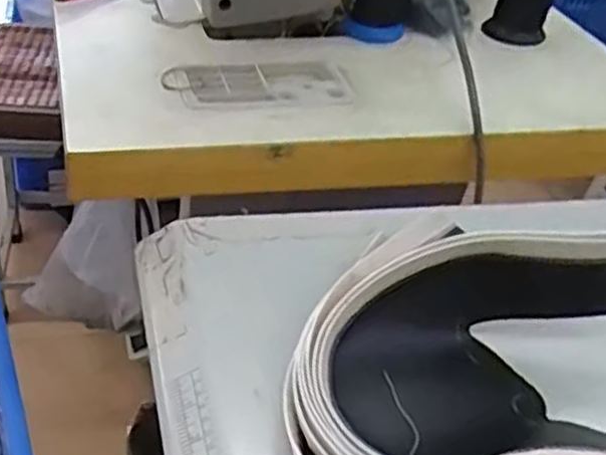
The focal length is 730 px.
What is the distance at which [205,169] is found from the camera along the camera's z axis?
0.600 meters

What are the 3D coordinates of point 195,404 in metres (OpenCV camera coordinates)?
(-0.065, 0.108, 0.440)

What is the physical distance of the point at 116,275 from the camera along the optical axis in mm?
966

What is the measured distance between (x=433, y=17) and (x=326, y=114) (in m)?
0.209

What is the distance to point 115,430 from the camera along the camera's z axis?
1202 millimetres

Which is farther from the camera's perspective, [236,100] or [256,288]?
[236,100]

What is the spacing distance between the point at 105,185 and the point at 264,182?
0.434 feet

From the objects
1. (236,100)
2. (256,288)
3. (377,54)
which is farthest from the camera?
(377,54)

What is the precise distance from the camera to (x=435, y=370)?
44.9 centimetres

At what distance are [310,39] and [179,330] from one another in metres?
0.406

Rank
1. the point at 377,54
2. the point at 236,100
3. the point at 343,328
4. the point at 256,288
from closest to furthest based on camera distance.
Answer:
the point at 343,328 → the point at 256,288 → the point at 236,100 → the point at 377,54

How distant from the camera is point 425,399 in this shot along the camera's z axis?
0.431 metres

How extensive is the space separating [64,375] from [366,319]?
3.192 feet

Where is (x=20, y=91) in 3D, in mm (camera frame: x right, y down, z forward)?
(-464, -228, 1165)

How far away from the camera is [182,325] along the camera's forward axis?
19.31 inches

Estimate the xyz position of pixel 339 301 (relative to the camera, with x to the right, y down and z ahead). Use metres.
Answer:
(0.020, 0.045, 0.448)

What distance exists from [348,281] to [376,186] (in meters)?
0.215

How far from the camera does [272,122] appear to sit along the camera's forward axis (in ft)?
2.160

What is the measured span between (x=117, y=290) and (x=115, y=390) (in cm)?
37.3

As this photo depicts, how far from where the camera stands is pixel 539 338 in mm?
521

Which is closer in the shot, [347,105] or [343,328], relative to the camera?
[343,328]

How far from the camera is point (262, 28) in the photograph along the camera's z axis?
0.766m

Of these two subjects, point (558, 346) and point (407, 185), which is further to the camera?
point (407, 185)
